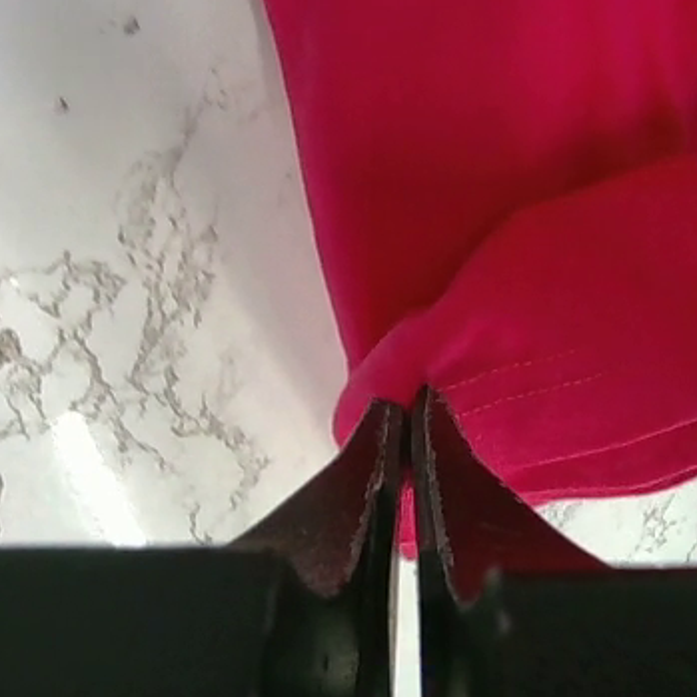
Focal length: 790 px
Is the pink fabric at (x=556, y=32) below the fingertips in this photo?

no

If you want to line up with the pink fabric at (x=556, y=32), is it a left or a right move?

right

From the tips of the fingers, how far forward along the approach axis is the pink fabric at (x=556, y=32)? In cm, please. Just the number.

8.6

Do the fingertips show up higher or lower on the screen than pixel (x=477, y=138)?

lower

